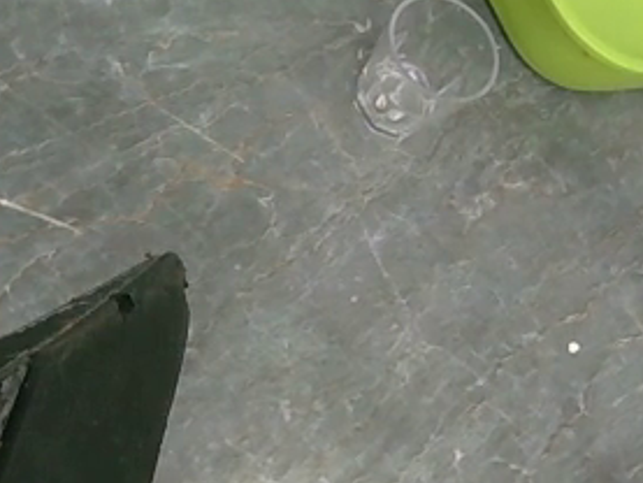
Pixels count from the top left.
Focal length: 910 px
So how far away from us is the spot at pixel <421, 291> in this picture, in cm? 49.8 centimetres
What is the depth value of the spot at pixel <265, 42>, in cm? 51.2 centimetres
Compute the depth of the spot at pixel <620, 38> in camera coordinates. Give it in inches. 23.8 inches
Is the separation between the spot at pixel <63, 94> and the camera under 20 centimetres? no
